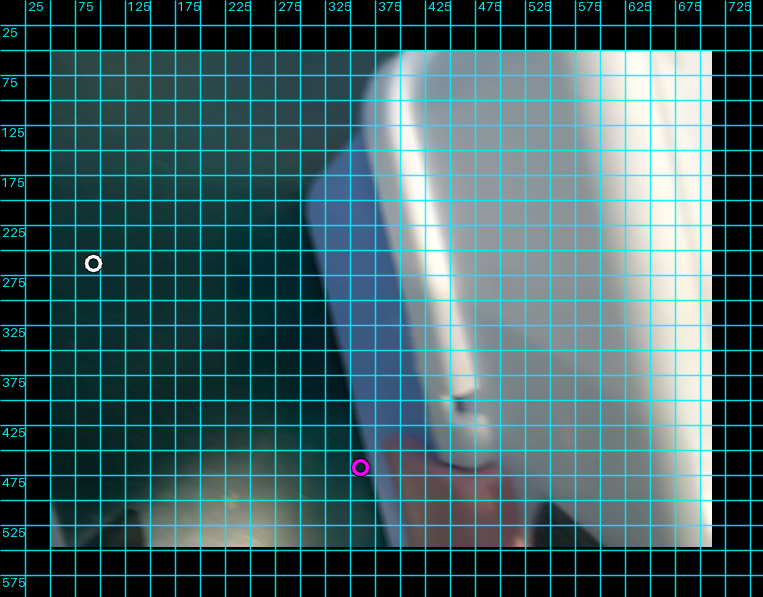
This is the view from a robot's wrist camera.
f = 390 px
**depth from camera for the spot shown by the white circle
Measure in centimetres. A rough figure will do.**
11 cm

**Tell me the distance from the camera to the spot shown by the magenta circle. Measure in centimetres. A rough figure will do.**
17 cm

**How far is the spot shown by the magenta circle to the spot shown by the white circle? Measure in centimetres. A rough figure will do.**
13 cm

